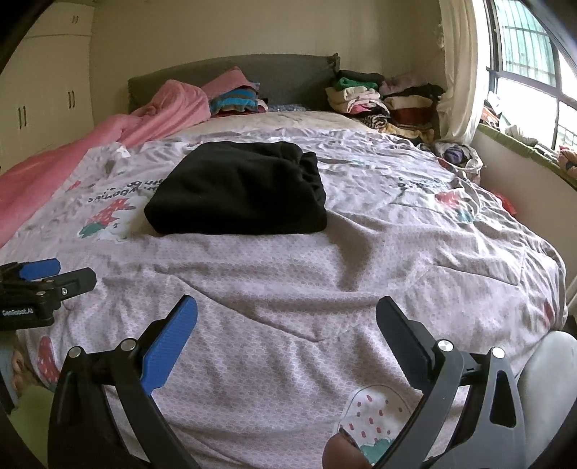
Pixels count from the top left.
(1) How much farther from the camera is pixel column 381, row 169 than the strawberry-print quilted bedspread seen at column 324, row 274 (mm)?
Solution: around 223 mm
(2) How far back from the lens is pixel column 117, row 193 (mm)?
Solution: around 331 mm
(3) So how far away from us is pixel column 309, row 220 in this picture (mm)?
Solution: around 222 mm
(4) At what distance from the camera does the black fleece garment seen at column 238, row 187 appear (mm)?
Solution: around 226 mm
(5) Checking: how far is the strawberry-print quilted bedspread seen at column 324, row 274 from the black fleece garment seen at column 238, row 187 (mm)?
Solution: around 125 mm
